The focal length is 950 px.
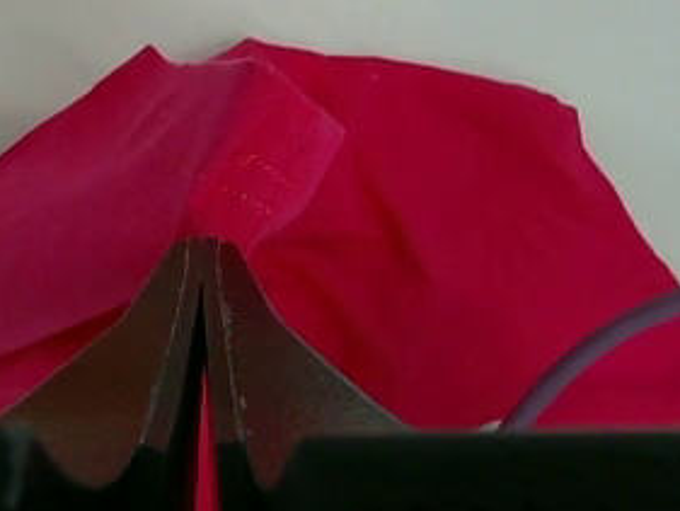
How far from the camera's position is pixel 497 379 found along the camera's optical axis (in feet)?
1.650

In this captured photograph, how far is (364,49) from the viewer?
517 mm

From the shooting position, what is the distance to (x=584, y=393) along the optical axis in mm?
520

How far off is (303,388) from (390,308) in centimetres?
40.3

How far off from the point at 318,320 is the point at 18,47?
203 mm

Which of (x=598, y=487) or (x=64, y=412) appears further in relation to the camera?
(x=64, y=412)

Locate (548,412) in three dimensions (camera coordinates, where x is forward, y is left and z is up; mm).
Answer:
(512, -104, -78)

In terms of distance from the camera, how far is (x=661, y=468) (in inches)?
1.38

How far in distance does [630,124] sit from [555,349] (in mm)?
143

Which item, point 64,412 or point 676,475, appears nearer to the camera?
point 676,475

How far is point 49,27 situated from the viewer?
0.461 metres

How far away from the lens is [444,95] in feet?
1.712

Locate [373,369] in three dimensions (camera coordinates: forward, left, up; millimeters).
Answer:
(483, -15, -55)

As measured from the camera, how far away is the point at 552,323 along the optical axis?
52.0cm

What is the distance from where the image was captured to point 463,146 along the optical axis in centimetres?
52.1

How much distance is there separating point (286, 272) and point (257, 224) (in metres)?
0.298

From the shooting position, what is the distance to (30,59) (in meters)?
0.455

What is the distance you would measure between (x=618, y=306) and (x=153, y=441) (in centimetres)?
48.9

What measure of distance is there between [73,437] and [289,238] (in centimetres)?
40.5

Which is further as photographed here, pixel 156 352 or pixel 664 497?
pixel 156 352

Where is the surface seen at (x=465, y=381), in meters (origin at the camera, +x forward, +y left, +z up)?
(0.498, -0.061, -0.062)
